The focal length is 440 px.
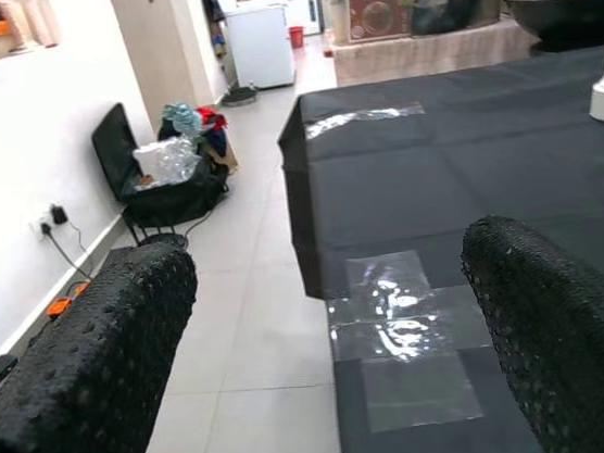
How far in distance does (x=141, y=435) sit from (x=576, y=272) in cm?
7.5

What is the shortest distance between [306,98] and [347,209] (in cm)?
42.8

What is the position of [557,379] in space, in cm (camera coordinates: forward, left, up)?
(6.9, -4.0, -2.4)

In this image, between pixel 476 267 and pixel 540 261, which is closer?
pixel 540 261

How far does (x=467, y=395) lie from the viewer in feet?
0.737

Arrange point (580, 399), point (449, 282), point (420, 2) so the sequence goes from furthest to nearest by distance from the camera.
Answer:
1. point (420, 2)
2. point (449, 282)
3. point (580, 399)

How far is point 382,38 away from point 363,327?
3.801 feet

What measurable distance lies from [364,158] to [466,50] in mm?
905

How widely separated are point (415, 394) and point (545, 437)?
16.6 cm

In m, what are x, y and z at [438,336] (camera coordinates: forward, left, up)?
(0.262, -0.080, -0.064)

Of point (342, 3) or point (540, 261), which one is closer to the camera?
point (540, 261)

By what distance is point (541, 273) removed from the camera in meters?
0.074

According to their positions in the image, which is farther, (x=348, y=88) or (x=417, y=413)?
(x=348, y=88)

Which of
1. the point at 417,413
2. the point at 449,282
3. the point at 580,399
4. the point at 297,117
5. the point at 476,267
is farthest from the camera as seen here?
the point at 297,117

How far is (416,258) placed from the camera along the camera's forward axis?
331 millimetres

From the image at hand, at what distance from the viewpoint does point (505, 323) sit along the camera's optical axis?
0.084 metres

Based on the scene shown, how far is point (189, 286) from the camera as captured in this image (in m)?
0.099

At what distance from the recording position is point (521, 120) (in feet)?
1.764

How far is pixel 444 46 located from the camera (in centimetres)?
121.3

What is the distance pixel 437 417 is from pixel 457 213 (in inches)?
7.92

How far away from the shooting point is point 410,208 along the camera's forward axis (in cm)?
39.6

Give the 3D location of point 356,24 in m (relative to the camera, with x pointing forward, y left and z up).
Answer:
(1.238, -0.156, 0.575)

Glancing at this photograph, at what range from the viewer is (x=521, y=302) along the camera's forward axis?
0.258 feet
